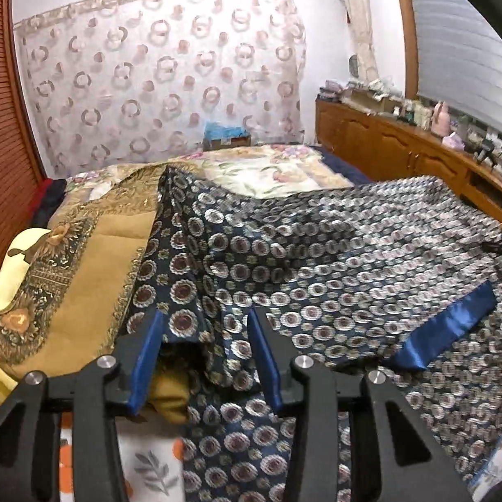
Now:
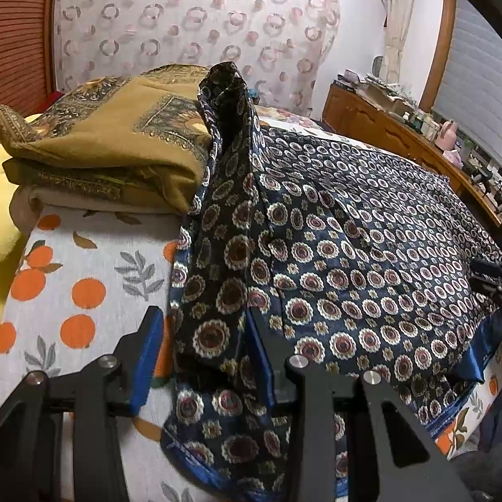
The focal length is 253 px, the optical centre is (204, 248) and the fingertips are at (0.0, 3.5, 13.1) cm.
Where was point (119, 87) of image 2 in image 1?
[87, 238]
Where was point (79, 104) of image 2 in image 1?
[50, 278]
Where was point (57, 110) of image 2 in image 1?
[31, 287]
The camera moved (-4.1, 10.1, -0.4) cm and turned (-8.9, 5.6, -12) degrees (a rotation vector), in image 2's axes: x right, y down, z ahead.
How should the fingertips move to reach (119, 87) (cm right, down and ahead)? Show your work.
Same point in image 1: (87, 238)
Lens distortion: too large to triangulate
Estimated depth ≈ 21.4 cm
Right of the camera ≈ -8.9 cm
Down from the camera ≈ -16.9 cm
From the fingertips = (right, down, depth) - fingertips = (-8.9, -16.9, 21.4) - (0.0, 3.5, 13.1) = (-8.9, -20.4, 8.3) cm
Is that point where the fingertips would close? no
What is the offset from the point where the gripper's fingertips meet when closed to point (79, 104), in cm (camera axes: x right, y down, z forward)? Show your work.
Same point in image 1: (50, 278)
Lens distortion: too large to triangulate
Estimated depth ≈ 19.3 cm
Right of the camera ≈ -12.1 cm
Down from the camera ≈ -14.0 cm
From the fingertips = (right, down, depth) - fingertips = (-12.1, -14.0, 19.3) - (0.0, 3.5, 13.1) = (-12.1, -17.5, 6.2) cm
Is that point where the fingertips would close? no
